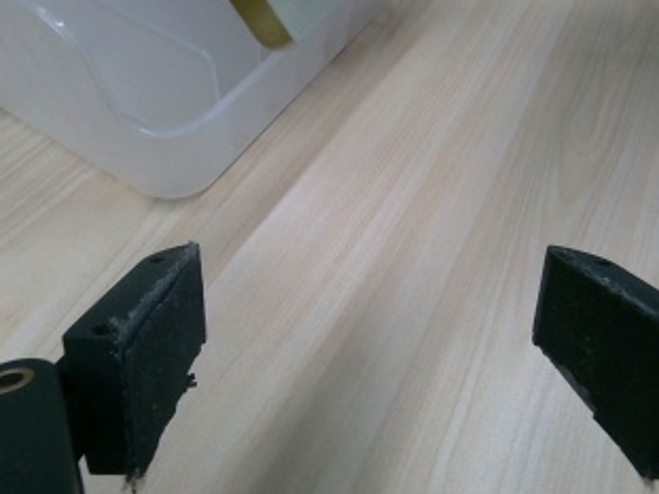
1. Give the depth of the tray at 126,83 relative to the camera. Report lengths in mm.
209 millimeters.
2. Tell me how far into the scene the spot at 443,272 sits, measured from the camera. Report lengths in mm.
199 millimeters.
3. How far off is the tray at 126,83 from the spot at 505,174, in mm?
188 millimeters.
4. The spot at 490,130 is how far from the spot at 96,198, in mm?
198 millimeters.
5. distance from the spot at 143,62 to the spot at 439,433, in mm?
204 millimeters.
6. Find out if the spot at 505,174 is farther than 380 millimeters from the camera
(yes/no)
No.
